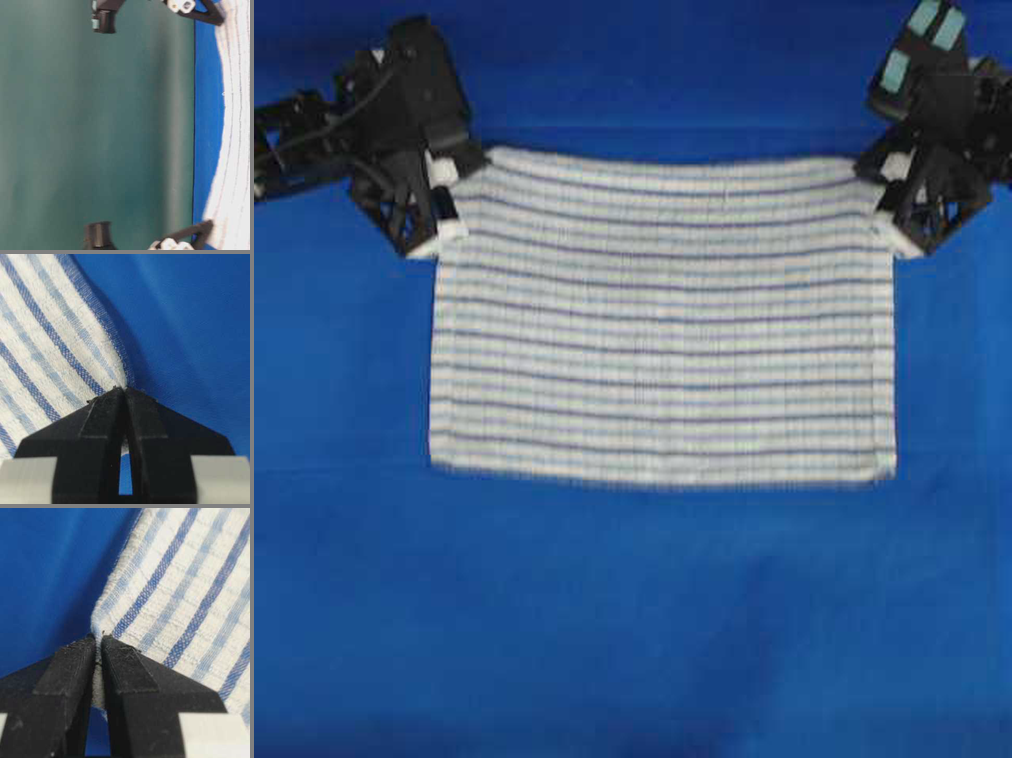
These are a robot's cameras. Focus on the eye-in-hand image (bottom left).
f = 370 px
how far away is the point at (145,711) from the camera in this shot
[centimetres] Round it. Maybe 8 cm.
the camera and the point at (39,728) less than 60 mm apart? no
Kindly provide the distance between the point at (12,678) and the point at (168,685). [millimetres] It comes to 44 mm.
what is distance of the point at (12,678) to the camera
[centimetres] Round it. Close to 10 cm.
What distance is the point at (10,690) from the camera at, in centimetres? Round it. 9 cm.
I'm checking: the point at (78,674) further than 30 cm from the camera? no
